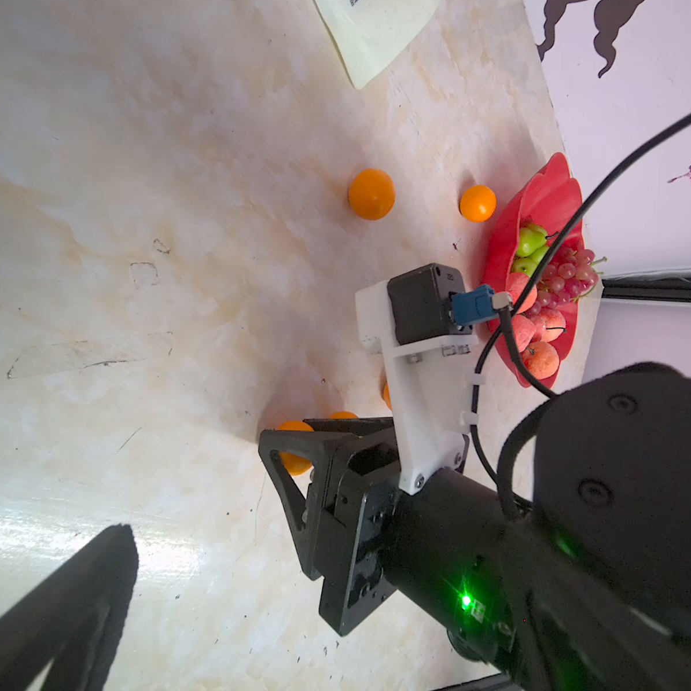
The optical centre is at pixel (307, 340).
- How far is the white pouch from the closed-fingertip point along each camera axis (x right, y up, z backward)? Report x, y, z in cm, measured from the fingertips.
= 4.0, 24.3, -16.8
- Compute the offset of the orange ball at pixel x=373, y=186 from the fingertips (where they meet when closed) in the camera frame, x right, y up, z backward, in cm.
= 4.1, 14.1, -17.1
